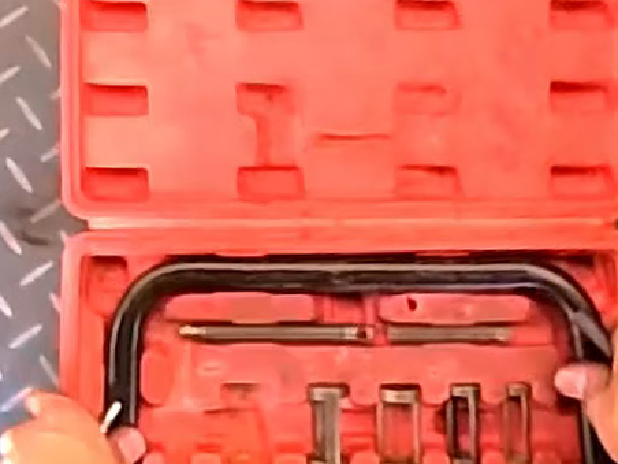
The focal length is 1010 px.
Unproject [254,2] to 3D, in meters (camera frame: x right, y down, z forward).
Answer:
(-0.032, -0.137, 0.594)

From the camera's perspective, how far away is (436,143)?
0.616 m

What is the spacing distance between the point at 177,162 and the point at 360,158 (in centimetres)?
11.0

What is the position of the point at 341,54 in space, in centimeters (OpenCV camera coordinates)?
(1.9, -10.7, 60.4)

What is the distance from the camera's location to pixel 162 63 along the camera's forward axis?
593mm

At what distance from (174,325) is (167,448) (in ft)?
0.238

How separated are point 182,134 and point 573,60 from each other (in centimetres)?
23.8

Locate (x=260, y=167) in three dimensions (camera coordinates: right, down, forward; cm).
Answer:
(-3.0, -3.9, 60.8)

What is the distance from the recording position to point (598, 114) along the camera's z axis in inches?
24.48

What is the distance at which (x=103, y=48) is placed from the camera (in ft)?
1.925

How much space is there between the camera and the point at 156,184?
1.966 ft

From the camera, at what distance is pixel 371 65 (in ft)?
1.991

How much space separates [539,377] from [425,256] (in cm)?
9.7

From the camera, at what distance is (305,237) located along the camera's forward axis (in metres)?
0.599

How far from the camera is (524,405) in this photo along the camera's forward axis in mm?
620

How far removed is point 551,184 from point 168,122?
233mm

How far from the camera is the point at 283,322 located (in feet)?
1.963

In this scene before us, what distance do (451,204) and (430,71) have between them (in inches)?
3.17
